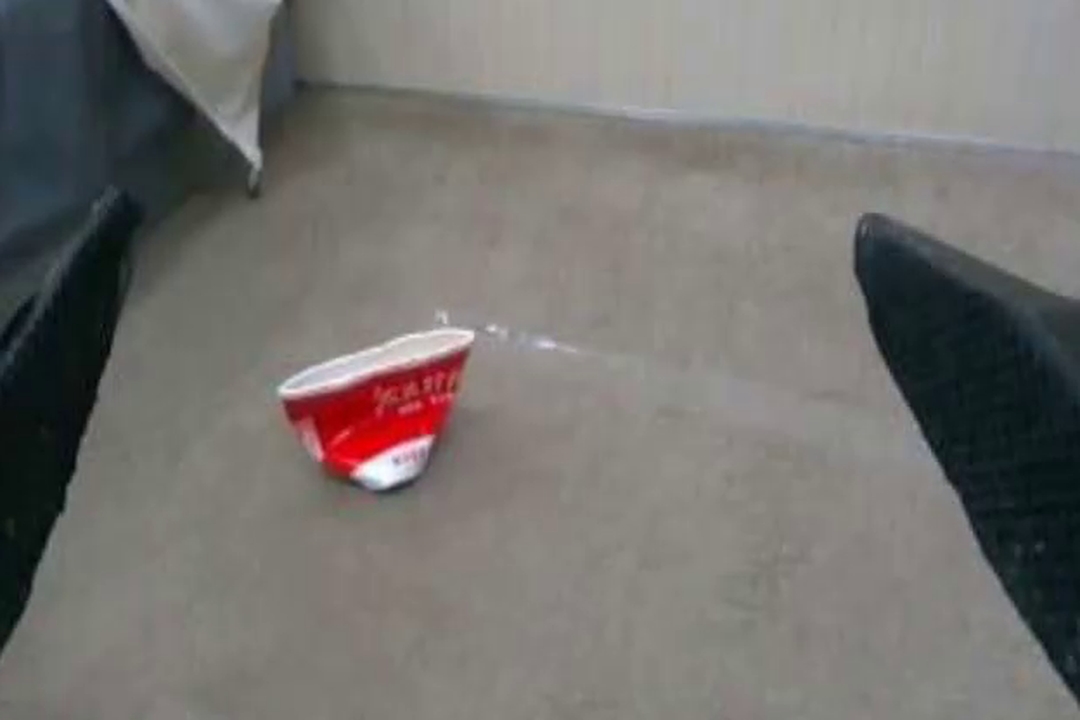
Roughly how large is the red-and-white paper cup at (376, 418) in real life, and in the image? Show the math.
True size ≈ 13.2 cm
Opposite edges: (302, 444), (458, 391)
Size in pixels = √((458 - 302)² + (444 - 391)²) = 165 px
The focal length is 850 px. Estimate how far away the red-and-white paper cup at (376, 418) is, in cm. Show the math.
Depth = focal length · true size / size in pixels = 850 · 13.2 / 165 = 68.0 cm
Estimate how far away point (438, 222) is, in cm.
98.6
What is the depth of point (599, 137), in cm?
110.4
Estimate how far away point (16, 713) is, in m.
0.575
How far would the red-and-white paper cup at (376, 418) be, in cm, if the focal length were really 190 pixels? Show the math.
Depth = focal length · true size / size in pixels = 190 · 13.2 / 165 = 15.2 cm
